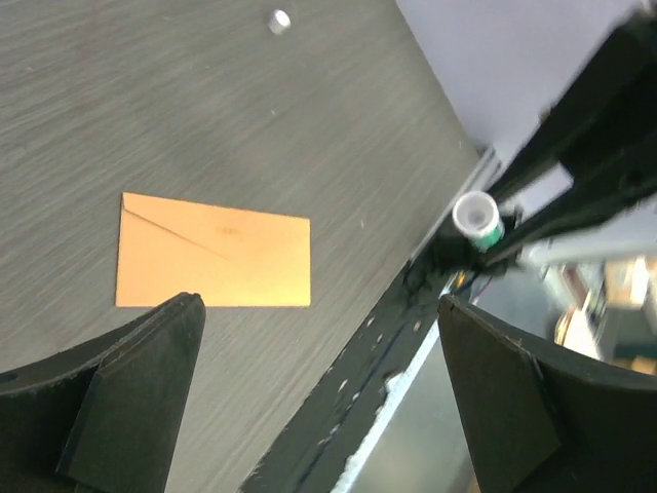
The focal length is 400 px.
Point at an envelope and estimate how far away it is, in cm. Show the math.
Pixel: (238, 257)
Opposite edges: (119, 250), (309, 250)
Apparent size = 309 - 119 = 190 px
Physical size: about 21.6 cm
Distance = focal length * physical size / apparent size = 400 * 21.6 / 190 = 45.5 cm
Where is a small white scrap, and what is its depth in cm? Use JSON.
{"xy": [279, 21], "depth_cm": 51.4}
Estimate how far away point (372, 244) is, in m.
0.58
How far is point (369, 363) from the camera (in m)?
0.55
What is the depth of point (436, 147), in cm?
71.3
